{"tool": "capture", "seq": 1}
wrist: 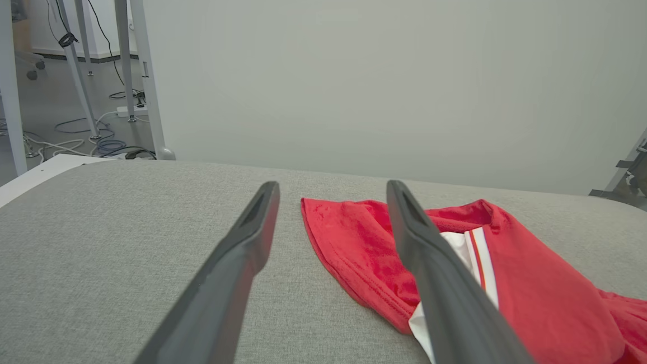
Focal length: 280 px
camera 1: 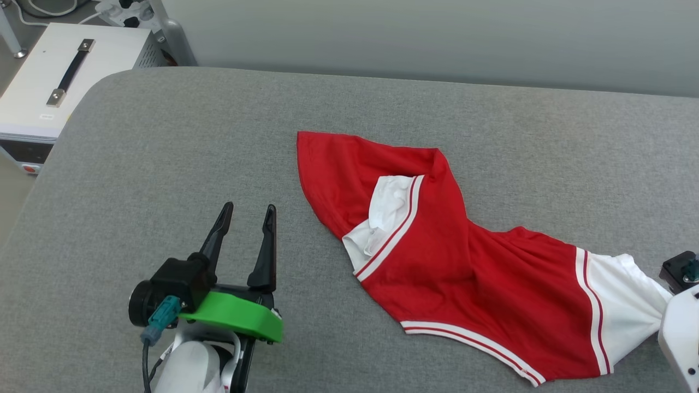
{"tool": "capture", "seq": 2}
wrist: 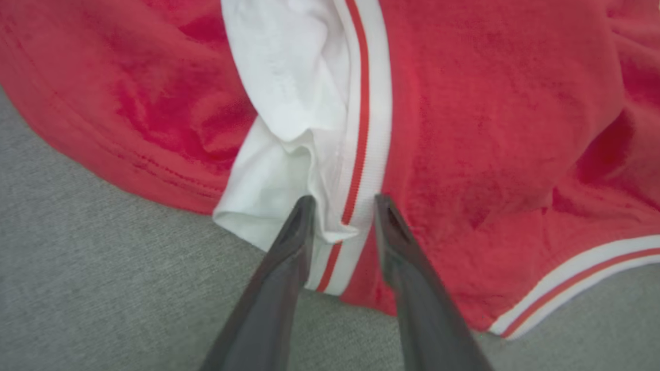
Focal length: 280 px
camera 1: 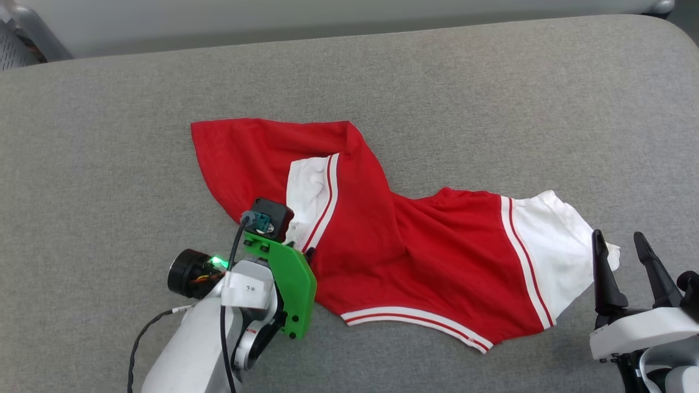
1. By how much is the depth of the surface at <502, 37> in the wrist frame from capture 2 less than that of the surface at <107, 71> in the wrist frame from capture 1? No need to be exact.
205 centimetres
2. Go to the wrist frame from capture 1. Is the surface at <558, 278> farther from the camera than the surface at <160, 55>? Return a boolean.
False
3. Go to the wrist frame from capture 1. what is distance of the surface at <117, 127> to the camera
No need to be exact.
130 centimetres
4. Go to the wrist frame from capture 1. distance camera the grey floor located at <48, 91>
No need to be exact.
164 centimetres
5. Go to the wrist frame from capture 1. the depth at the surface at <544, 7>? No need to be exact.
50 centimetres
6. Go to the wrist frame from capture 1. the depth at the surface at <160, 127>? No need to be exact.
66 centimetres
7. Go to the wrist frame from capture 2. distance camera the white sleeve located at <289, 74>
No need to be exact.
11 centimetres
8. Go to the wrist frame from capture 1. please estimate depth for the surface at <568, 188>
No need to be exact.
71 centimetres
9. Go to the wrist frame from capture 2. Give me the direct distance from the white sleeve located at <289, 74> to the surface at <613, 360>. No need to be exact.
21 centimetres
